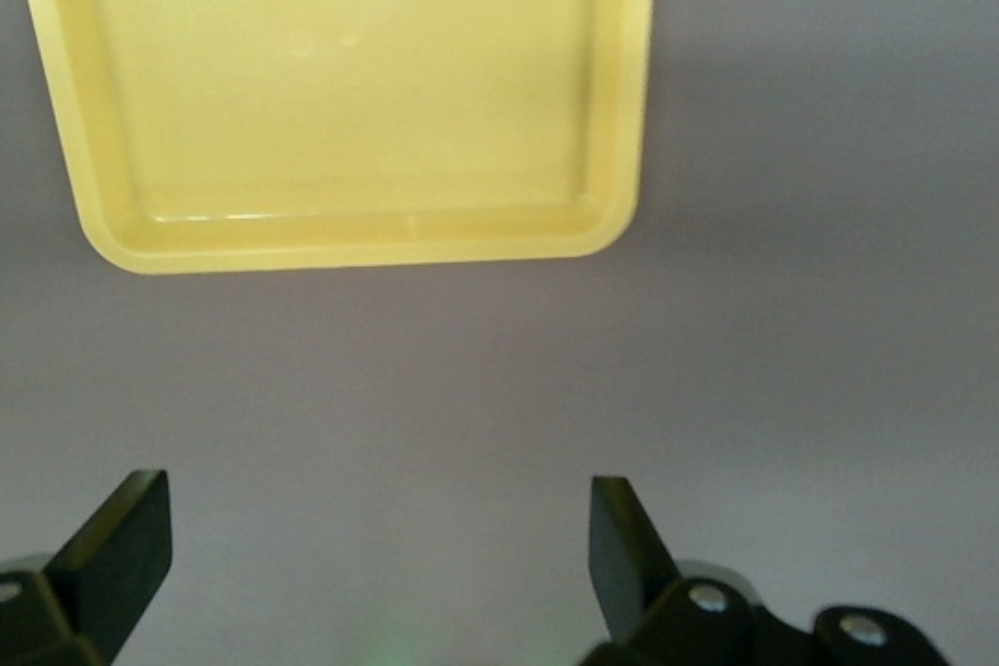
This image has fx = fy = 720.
Only counting the approach direction, the yellow tray located at (341, 13) is forward of the fingertip plane by 0.27 metres.
For a straight-on approach to the yellow tray located at (341, 13), shift the end effector 0.04 metres to the left and 0.15 metres up.
